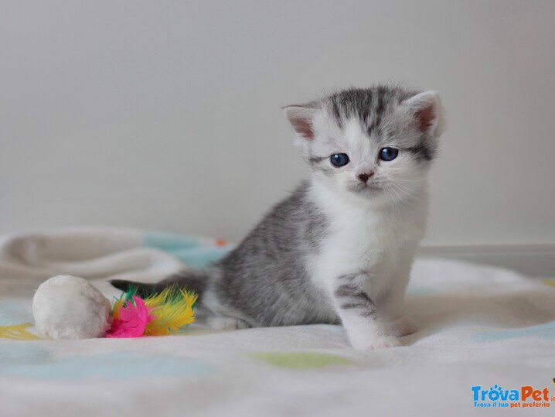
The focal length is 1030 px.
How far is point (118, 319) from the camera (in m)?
0.496
